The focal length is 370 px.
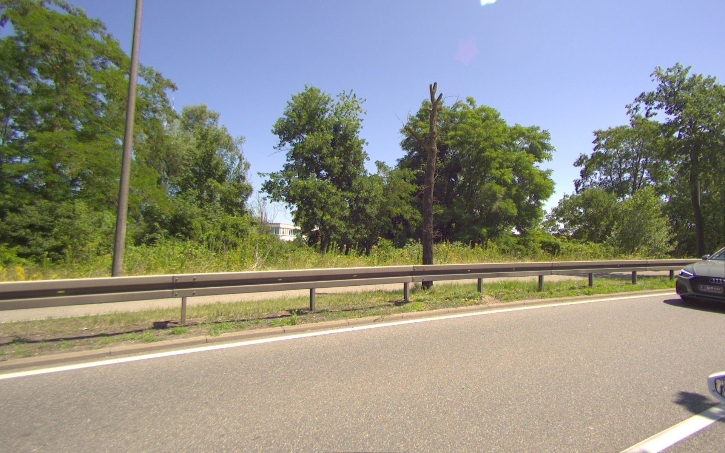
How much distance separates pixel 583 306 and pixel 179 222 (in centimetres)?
1933

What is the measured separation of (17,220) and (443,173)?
850 inches

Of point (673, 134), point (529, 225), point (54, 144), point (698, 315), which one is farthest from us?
point (529, 225)

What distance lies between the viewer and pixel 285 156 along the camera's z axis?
22645mm

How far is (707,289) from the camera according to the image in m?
8.35

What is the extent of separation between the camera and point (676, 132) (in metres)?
15.3

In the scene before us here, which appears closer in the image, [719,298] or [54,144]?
[719,298]

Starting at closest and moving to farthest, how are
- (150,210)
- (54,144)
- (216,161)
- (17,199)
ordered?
(17,199), (54,144), (150,210), (216,161)

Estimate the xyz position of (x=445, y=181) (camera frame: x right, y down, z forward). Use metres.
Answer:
(5.54, -3.15, 25.57)

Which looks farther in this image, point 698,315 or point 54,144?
point 54,144

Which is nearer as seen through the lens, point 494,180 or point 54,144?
point 54,144

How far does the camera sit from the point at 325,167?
21320 mm

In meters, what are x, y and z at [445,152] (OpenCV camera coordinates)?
(6.20, -5.69, 28.60)

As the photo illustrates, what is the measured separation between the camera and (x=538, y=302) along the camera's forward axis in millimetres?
7536

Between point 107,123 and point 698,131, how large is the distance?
2441 centimetres

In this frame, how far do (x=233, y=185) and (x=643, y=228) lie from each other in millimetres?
27809

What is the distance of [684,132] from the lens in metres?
13.3

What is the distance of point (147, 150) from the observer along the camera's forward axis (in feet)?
76.1

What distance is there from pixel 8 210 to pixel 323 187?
12613 millimetres

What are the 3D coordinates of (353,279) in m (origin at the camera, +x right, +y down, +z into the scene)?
(-0.20, 0.83, 6.38)

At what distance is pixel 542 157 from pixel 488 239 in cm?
987

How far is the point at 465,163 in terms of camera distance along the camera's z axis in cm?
2465

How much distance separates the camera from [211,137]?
22088 millimetres
